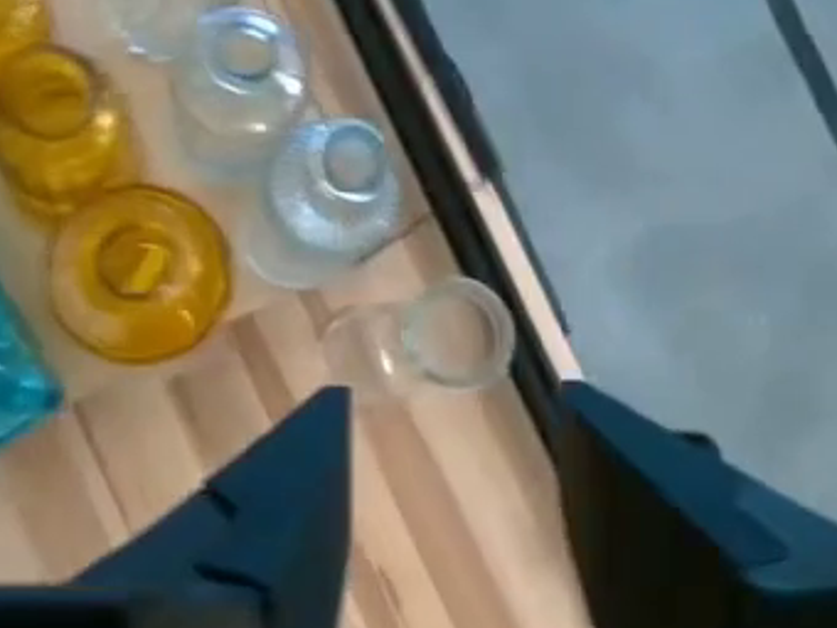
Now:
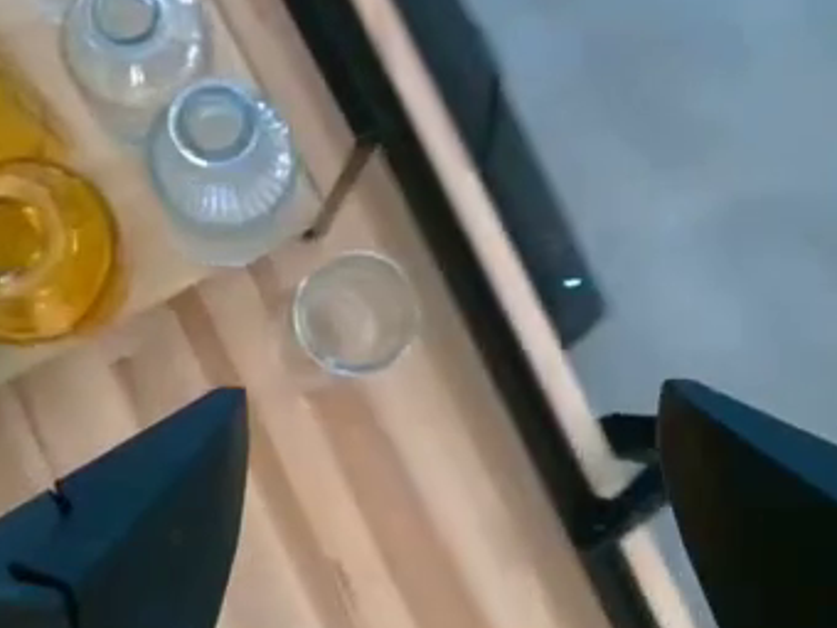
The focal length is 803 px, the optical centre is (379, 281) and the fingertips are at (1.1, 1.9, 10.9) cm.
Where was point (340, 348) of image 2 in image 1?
[445, 366]
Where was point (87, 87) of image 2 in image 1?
[190, 115]
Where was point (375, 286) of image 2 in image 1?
[481, 307]
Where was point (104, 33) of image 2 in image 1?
[226, 68]
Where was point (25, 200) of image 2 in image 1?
[156, 226]
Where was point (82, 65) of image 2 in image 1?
[192, 95]
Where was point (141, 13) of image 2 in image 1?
[262, 53]
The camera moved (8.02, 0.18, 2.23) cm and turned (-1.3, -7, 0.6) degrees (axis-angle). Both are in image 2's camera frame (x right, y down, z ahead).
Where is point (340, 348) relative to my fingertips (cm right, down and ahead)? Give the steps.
In image 1: (445, 366)
Lens distortion: small
Corrected for the turn = (445, 366) rotated by (1.3, 7, -0.6) degrees = (546, 348)
Parallax in x = 546 - 340 = 206 px
Pixels from centre = 546 - 379 = 167 px
Depth = (focal length * move right - pixels from centre * move ahead) / parallax = (803 * 8.02 - 167 * 2.23) / 206 = (6440.06 - 372.41) / 206 = 6067.65 / 206 = 29.5 cm
Right of the camera = (x - centre x) * depth / focal length = (340 - 379) * 29.5 / 803 = -1.4 cm
Down from the camera = (y - centre y) * depth / focal length = (348 - 281) * 29.5 / 803 = 2.5 cm
From the fingertips = (right, down, depth) - fingertips = (-1.4, 2.5, 29.5) - (1.1, 1.9, 10.9) = (-2.5, 0.6, 18.6) cm
Between the fingers? no
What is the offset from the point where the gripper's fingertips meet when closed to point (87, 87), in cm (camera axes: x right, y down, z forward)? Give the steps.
In image 1: (190, 115)
Lens distortion: small
Corrected for the turn = (190, 115) rotated by (1.3, 7, -0.6) degrees = (289, 101)
Parallax in x = 289 - 87 = 202 px
Pixels from centre = 289 - 379 = -90 px
Depth = (focal length * move right - pixels from centre * move ahead) / parallax = (803 * 8.02 - (-90) * 2.23) / 202 = (6440.06 - (-200.7)) / 202 = 6640.76 / 202 = 32.9 cm
Right of the camera = (x - centre x) * depth / focal length = (87 - 379) * 32.9 / 803 = -12.0 cm
Down from the camera = (y - centre y) * depth / focal length = (87 - 281) * 32.9 / 803 = -7.9 cm
From the fingertips = (right, down, depth) - fingertips = (-12.0, -7.9, 32.9) - (1.1, 1.9, 10.9) = (-13.1, -9.8, 22.0) cm
Between the fingers? no
